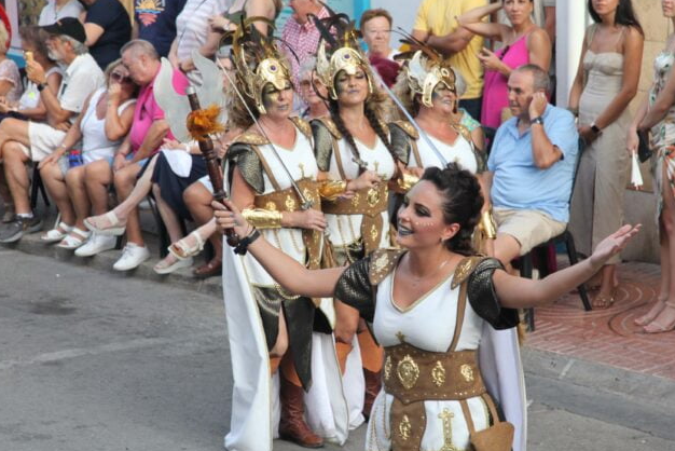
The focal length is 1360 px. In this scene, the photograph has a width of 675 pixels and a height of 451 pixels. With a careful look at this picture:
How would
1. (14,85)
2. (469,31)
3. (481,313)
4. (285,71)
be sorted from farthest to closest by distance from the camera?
(14,85)
(469,31)
(285,71)
(481,313)

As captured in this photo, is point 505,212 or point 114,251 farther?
point 114,251

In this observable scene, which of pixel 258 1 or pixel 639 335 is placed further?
pixel 258 1

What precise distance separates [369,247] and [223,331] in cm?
226

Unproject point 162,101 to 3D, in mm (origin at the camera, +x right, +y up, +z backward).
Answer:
(-739, 521, -5777)

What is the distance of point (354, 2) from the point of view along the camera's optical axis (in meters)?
12.0

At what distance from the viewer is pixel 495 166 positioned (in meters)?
8.69

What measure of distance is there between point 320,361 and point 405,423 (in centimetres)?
231

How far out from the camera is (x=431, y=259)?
15.1 ft

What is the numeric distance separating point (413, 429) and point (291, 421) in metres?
2.31

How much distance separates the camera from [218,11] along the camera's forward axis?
10833mm

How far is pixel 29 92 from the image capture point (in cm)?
1186

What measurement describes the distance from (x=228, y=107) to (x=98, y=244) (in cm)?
438

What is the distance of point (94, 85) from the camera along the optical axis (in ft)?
37.6

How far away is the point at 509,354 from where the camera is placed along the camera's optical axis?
15.3 feet

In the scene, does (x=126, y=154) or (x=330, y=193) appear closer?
(x=330, y=193)

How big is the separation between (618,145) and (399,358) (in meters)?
4.70

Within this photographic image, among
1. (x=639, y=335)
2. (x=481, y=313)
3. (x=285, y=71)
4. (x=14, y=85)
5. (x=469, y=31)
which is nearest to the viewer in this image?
(x=481, y=313)

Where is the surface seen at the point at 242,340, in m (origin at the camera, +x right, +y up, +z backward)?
(-0.47, -0.56, -6.68)

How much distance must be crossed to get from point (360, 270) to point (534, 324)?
3.89 metres

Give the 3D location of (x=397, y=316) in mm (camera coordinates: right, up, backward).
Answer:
(201, -306, -4586)

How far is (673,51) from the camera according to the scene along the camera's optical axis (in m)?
8.23

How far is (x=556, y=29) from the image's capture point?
9965 mm
